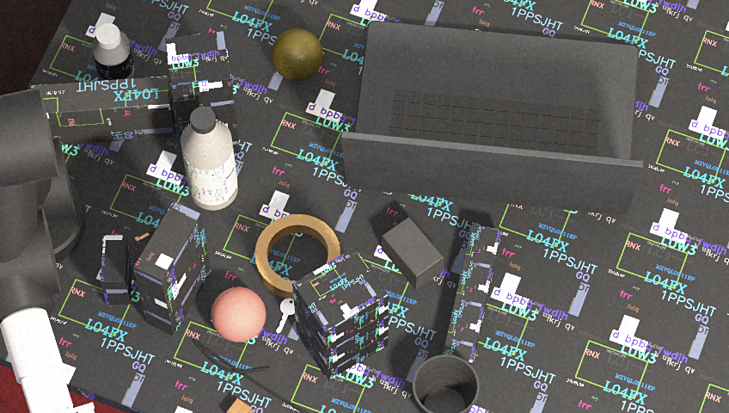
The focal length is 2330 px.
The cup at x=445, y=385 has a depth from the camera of 2.81 metres.
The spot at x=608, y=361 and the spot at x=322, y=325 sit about 0.38 metres from each other.
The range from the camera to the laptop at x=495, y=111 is 2.96 metres.
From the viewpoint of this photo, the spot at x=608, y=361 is 2.83 metres away.
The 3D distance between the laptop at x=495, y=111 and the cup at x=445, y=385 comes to 0.38 metres.
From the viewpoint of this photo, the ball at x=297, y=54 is 2.94 metres away.
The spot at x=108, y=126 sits 2.92 metres from the camera.
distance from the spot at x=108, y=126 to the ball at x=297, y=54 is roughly 0.25 metres
